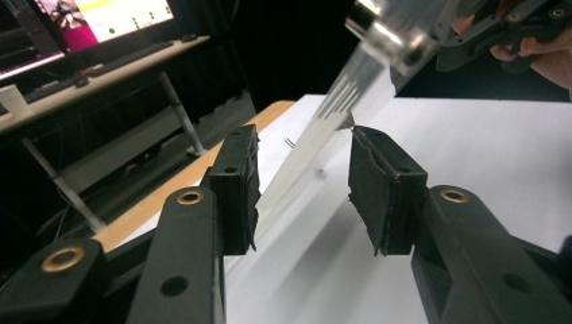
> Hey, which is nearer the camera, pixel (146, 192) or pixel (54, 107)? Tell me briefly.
Pixel (54, 107) is closer.
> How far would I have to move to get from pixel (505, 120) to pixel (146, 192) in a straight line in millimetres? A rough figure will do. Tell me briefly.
Somewhere around 1896 mm.
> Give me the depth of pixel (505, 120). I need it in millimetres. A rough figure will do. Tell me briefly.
Roughly 422 mm.
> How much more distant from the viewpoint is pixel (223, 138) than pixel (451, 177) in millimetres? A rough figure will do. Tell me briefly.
Approximately 1877 mm.
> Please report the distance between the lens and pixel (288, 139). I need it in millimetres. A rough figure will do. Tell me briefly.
Roughly 541 mm.
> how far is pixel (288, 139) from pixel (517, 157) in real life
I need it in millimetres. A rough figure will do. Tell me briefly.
It's about 338 mm.
